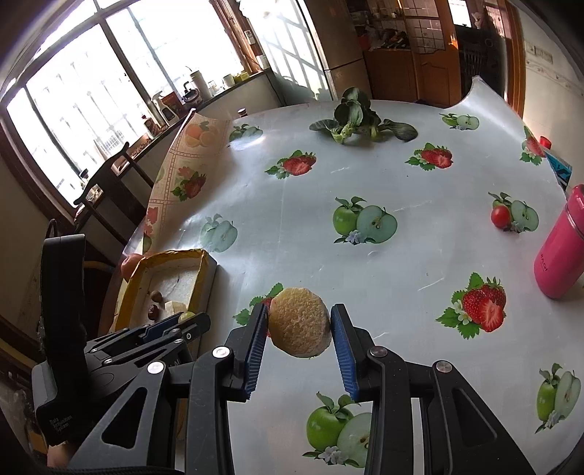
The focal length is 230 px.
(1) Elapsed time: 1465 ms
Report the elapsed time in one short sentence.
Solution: The elapsed time is 1465 ms.
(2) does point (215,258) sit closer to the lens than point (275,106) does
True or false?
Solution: True.
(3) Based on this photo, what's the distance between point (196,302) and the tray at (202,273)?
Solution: 4.5 centimeters.
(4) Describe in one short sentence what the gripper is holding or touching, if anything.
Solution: The gripper is holding a round, tan object between its black fingers.
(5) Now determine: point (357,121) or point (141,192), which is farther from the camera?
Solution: Point (141,192).
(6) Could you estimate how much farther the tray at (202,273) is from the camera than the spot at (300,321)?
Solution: 19.9 centimeters.
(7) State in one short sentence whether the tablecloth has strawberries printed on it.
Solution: Yes, the tablecloth has strawberries printed on it.
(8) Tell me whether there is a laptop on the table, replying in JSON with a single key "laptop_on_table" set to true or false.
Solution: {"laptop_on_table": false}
